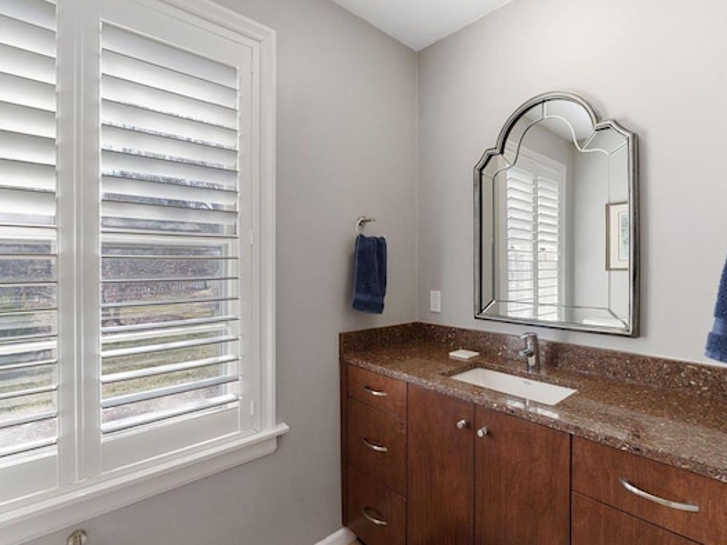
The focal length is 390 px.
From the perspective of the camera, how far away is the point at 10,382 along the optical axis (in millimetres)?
1150

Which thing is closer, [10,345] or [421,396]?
[10,345]

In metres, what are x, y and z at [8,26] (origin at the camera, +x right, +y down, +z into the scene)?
(-0.99, -0.69, 1.14)

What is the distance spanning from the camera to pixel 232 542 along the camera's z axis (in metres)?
1.57

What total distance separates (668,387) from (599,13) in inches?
58.0

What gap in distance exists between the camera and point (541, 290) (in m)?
1.75

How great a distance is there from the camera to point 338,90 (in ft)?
6.24

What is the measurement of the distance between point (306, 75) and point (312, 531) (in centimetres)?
210

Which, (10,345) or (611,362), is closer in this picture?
(10,345)

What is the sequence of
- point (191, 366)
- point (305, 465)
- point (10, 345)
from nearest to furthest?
point (10, 345)
point (191, 366)
point (305, 465)

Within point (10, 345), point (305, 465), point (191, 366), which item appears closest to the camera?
point (10, 345)

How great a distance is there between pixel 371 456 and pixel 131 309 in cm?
115

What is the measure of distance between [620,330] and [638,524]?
721mm

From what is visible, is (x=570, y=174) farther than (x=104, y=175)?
Yes

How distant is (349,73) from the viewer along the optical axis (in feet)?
6.39

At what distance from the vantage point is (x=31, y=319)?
3.87 feet

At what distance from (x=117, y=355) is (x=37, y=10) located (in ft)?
3.44

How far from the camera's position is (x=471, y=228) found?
2.01m

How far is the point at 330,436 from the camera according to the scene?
189 centimetres

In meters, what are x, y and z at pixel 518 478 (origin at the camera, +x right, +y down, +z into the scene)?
(0.49, 0.65, 1.22)

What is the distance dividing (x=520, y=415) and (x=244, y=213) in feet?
4.06

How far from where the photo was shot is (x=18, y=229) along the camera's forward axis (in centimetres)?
115

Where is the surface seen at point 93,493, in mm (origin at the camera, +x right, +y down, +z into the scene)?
(-838, 686, 1242)
